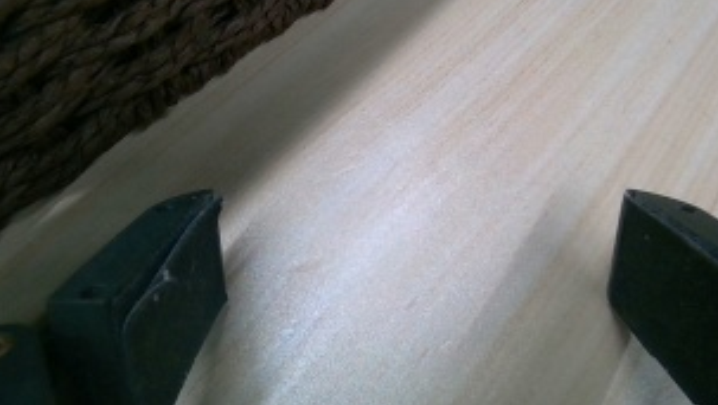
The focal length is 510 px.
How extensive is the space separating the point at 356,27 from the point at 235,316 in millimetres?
80

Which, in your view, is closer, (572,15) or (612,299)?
(612,299)

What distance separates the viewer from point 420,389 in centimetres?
9.4

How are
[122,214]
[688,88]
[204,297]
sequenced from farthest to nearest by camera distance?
1. [688,88]
2. [122,214]
3. [204,297]

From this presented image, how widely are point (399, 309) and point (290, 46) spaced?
7.3cm

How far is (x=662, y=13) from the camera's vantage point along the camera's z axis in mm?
136

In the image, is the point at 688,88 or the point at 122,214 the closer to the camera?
the point at 122,214

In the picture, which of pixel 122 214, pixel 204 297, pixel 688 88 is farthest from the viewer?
pixel 688 88

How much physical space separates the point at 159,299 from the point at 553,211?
0.262 feet

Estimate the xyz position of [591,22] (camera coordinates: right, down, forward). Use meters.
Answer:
(0.062, -0.048, 0.134)

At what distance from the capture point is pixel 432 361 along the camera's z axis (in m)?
0.096

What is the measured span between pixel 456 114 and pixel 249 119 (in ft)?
0.160

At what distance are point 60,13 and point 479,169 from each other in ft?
0.282

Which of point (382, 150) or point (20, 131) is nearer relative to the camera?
point (20, 131)

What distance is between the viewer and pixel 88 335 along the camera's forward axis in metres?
0.060

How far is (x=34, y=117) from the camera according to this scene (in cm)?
9.3

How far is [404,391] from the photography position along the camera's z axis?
0.093 m

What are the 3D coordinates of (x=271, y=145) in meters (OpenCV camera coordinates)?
(-0.020, -0.013, 0.118)

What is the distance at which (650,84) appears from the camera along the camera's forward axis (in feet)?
0.409

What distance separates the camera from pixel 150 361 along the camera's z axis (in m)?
0.066

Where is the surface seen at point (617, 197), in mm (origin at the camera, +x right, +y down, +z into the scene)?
(56, -1, 111)

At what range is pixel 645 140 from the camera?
0.117 meters
